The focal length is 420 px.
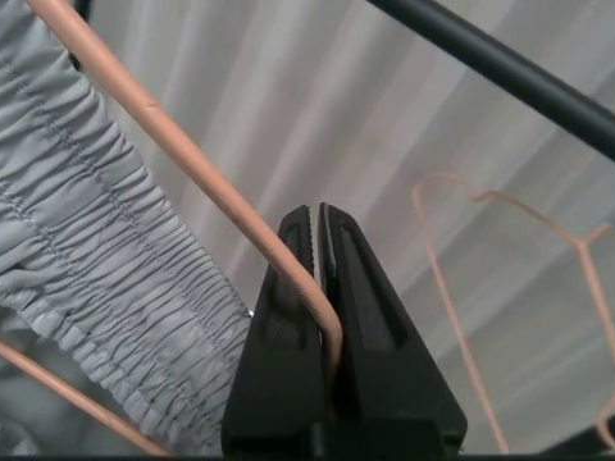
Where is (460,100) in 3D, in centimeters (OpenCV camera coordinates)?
(31.7, -27.1, 87.9)

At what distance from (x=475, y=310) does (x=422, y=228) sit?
23.6 centimetres

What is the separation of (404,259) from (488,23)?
546 mm

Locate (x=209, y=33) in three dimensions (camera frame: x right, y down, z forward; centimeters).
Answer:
(-25.5, -51.2, 105.6)

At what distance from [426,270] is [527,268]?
22.0 centimetres

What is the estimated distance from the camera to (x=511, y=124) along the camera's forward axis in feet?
2.805

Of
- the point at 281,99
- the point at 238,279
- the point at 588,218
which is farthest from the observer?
the point at 238,279

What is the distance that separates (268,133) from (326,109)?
0.182 metres

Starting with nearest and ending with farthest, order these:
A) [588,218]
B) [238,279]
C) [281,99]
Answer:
[588,218] → [281,99] → [238,279]

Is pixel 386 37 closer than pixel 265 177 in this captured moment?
Yes

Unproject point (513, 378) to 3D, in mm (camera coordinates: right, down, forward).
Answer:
(514, 371, 1063)

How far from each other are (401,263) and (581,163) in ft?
1.434

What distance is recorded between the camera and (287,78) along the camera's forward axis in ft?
3.380

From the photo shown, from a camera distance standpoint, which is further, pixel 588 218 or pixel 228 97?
pixel 228 97

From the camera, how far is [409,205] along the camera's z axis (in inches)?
39.90

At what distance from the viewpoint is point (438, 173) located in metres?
0.954

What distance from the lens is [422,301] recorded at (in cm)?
108.3

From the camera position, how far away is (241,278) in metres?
1.292

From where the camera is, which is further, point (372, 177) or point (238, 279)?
point (238, 279)

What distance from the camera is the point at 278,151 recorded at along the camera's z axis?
1.119m

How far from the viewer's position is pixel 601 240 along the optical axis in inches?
33.99

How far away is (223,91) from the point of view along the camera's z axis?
3.675ft

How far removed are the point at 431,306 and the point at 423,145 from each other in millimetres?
411
